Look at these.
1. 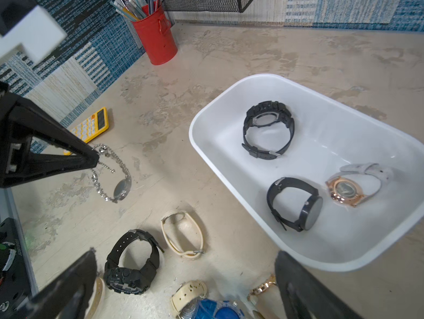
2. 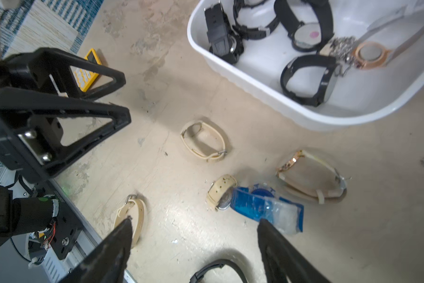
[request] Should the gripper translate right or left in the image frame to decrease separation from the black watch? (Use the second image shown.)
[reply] right
